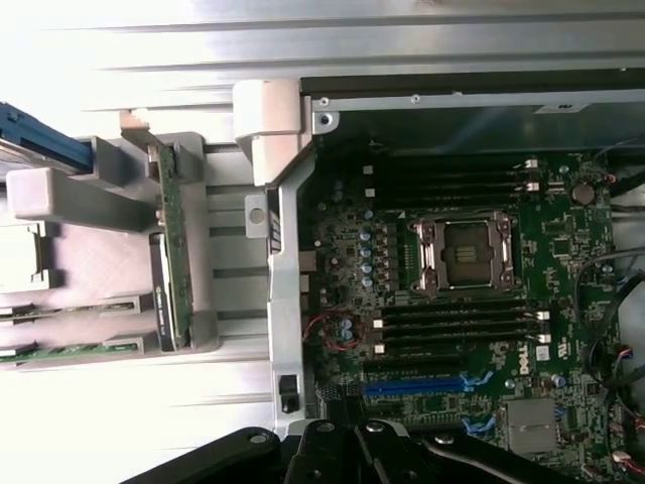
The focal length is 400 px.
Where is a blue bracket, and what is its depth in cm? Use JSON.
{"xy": [21, 128], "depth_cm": 25.6}
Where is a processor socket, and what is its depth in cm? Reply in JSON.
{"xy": [465, 247], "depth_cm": 36.3}
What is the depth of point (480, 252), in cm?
36.3
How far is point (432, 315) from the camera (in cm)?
36.0
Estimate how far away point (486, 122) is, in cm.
28.3
